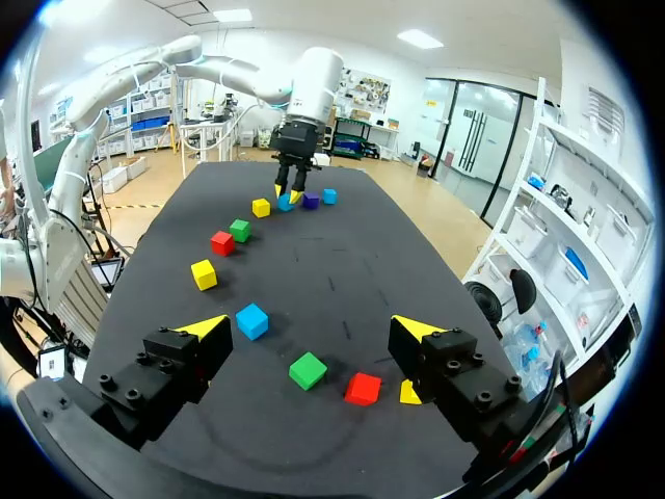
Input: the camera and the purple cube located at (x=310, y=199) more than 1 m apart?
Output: No.
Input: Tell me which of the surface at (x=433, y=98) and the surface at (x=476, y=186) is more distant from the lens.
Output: surface at (x=433, y=98)
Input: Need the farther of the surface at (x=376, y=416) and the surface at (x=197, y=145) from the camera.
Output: surface at (x=197, y=145)
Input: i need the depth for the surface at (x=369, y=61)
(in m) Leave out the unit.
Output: 3.29
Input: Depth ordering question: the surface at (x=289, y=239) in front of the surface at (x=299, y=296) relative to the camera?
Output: No.
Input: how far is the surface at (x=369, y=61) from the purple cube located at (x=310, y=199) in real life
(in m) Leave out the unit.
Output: 4.64
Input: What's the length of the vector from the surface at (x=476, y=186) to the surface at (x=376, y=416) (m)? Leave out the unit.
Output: 4.00
